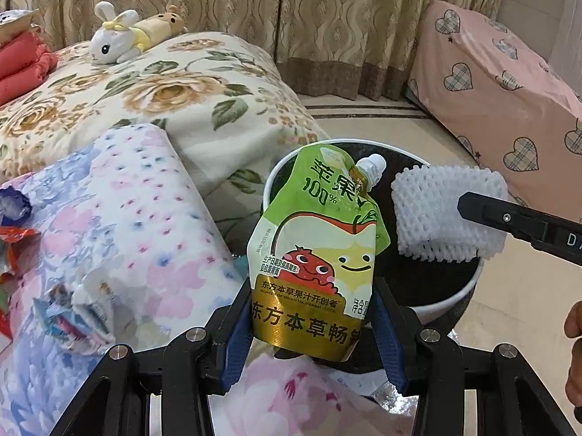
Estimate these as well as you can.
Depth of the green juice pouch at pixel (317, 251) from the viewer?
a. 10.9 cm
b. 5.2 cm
a. 10.9 cm
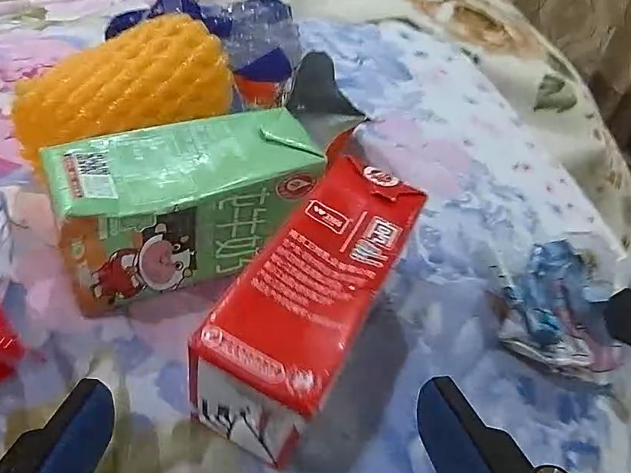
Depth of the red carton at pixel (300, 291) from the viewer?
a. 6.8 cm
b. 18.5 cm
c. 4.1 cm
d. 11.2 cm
d. 11.2 cm
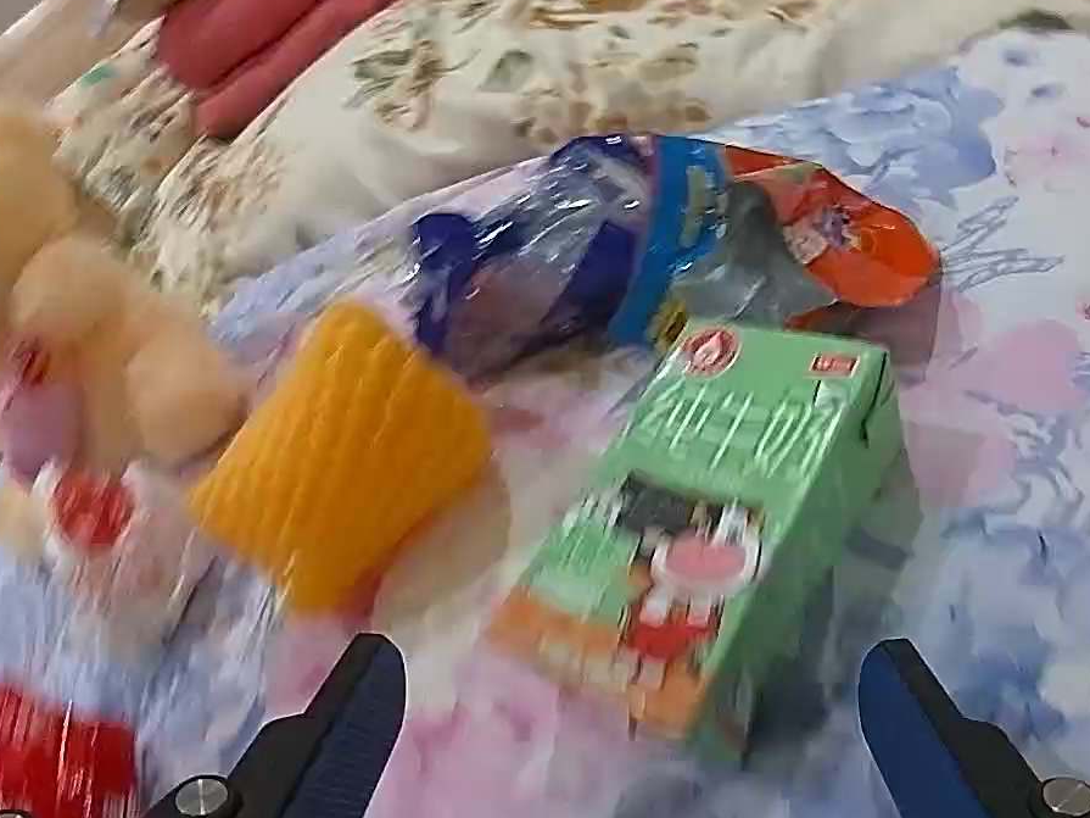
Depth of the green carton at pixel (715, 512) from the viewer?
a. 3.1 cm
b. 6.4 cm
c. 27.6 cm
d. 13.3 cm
d. 13.3 cm
